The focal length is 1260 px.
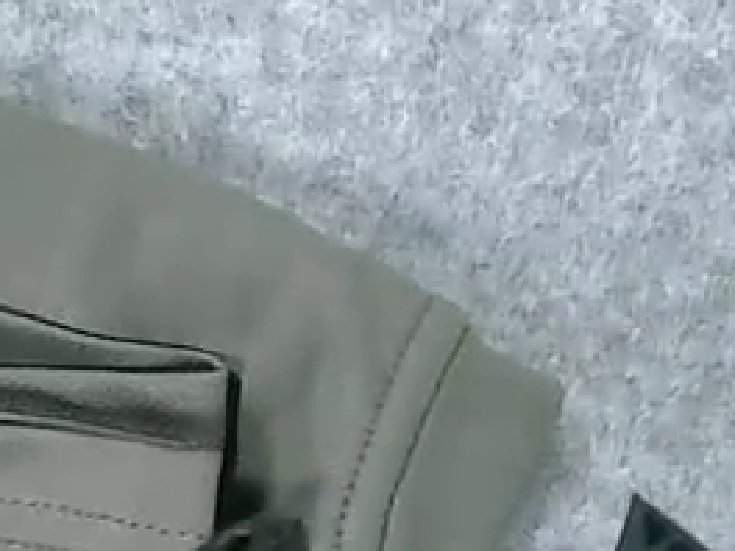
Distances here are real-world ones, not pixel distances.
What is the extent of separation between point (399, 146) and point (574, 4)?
3.8 cm

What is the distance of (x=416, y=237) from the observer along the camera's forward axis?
0.216 m

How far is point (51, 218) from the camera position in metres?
0.189

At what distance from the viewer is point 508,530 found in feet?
0.714

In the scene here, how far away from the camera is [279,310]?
0.627 feet

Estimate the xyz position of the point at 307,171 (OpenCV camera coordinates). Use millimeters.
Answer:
(-10, -17, 213)

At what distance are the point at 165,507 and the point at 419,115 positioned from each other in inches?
3.04

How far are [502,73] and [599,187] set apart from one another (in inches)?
1.01

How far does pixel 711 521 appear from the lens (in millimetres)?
222

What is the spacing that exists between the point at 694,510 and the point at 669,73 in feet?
0.251

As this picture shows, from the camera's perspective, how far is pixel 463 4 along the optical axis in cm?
21.4

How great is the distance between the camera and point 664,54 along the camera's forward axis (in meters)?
0.219

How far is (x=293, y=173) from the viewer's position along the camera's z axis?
0.213 meters

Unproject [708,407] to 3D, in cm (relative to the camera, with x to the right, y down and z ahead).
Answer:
(6.0, 2.3, 22.2)

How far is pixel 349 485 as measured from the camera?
0.619ft

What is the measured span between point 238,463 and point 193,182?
43mm

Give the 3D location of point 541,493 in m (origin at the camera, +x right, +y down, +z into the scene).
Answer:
(0.031, 0.038, 0.219)
